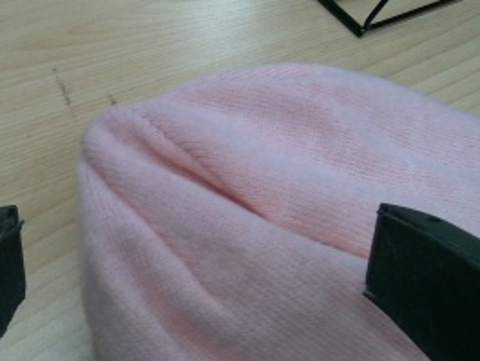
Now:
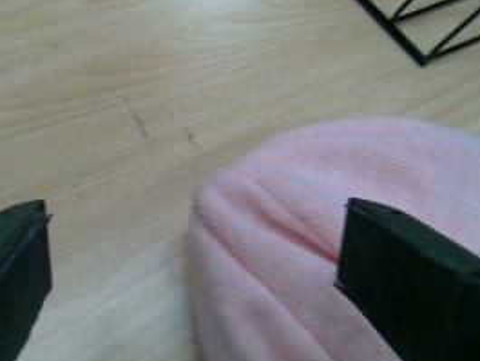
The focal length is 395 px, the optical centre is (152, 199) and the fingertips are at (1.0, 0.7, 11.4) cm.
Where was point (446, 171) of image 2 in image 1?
[356, 112]
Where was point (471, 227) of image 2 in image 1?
[384, 167]
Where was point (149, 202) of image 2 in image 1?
[64, 163]
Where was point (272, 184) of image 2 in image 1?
[159, 117]
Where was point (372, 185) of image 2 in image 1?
[278, 127]
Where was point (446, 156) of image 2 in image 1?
[355, 97]
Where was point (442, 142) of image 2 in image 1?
[352, 83]
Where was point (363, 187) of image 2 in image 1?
[269, 129]
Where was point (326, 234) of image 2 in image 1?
[212, 165]
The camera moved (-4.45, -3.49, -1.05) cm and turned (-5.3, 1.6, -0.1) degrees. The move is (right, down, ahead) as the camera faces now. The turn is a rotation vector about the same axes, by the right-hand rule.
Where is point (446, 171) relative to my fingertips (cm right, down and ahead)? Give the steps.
Same point in image 1: (356, 112)
Lens distortion: small
With the camera's turn undone = (356, 112) rotated by (5.3, -1.6, 0.1) degrees = (347, 75)
Parallax in x = 347 - 446 = -99 px
Pixels from centre = 347 - 152 = 195 px
Depth = (focal length * move right - pixels from centre * move ahead) / parallax = (395 * (-4.45) - 195 * (-1.05)) / (-99) = (-1757.75 - (-204.75)) / (-99) = -1553 / (-99) = 15.7 cm
Right of the camera = (x - centre x) * depth / focal length = (446 - 152) * 15.7 / 395 = 11.7 cm
Down from the camera = (y - centre y) * depth / focal length = (171 - 199) * 15.7 / 395 = -1.1 cm
Offset = (right, down, depth) - fingertips = (11.7, -1.1, 15.7) - (1.0, 0.7, 11.4) = (10.7, -1.8, 4.3) cm
Between the fingers? no
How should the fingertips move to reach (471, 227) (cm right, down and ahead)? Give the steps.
Same point in image 1: (384, 167)
Lens distortion: small
With the camera's turn undone = (384, 167) rotated by (5.3, -1.6, 0.1) degrees = (372, 131)
Parallax in x = 372 - 471 = -99 px
Pixels from centre = 372 - 152 = 220 px
Depth = (focal length * move right - pixels from centre * move ahead) / parallax = (395 * (-4.45) - 220 * (-1.05)) / (-99) = (-1757.75 - (-231)) / (-99) = -1526.75 / (-99) = 15.4 cm
Right of the camera ~ 12.6 cm
Down from the camera ~ 1.1 cm
Offset = (right, down, depth) - fingertips = (12.6, 1.1, 15.4) - (1.0, 0.7, 11.4) = (11.6, 0.4, 4.0) cm
Between the fingers? no
